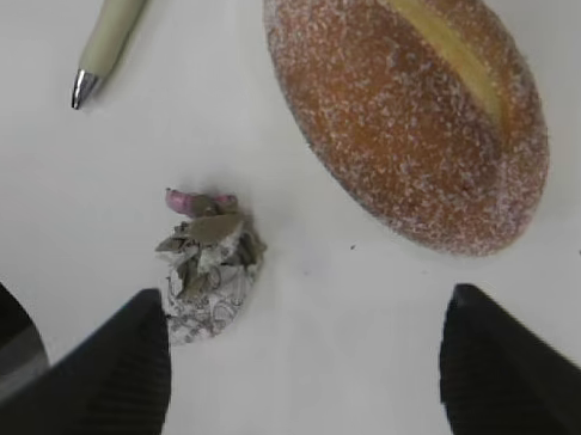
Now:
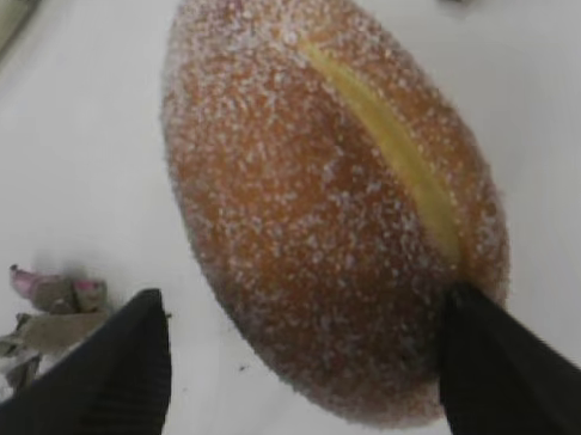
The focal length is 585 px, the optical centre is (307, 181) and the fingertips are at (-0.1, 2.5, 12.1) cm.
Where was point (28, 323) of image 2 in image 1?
[189, 225]
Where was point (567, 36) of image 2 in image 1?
out of view
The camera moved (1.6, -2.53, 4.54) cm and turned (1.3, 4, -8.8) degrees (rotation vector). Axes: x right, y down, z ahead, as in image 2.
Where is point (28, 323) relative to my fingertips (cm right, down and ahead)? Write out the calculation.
In image 1: (189, 225)
Lens distortion: small
With the camera's turn undone = (189, 225) rotated by (-1.3, -4, 8.8) degrees = (139, 217)
Parallax in x = 139 - 28 = 111 px
Pixels from centre = 139 - 307 = -168 px
Depth = (focal length * move right - pixels from centre * move ahead) / parallax = (585 * 1.6 - (-168) * 4.54) / 111 = (936 - (-762.72)) / 111 = 1698.72 / 111 = 15.3 cm
Right of the camera = (x - centre x) * depth / focal length = (28 - 307) * 15.3 / 585 = -7.3 cm
Down from the camera = (y - centre y) * depth / focal length = (323 - 181) * 15.3 / 585 = 3.7 cm
Offset = (right, down, depth) - fingertips = (-7.3, 3.7, 15.3) - (-0.1, 2.5, 12.1) = (-7.2, 1.2, 3.2) cm
Between the fingers? no
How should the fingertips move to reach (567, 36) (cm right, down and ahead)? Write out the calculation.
In image 1: out of view, so can't triangulate
Estimated depth ≈ 15.1 cm
Right of the camera = (x - centre x) * depth / focal length = (567 - 307) * 15.1 / 585 = 6.7 cm
Down from the camera = (y - centre y) * depth / focal length = (36 - 181) * 15.1 / 585 = -3.7 cm
Offset = (right, down, depth) - fingertips = (6.7, -3.7, 15.1) - (-0.1, 2.5, 12.1) = (6.8, -6.2, 3.0) cm
Between the fingers? no
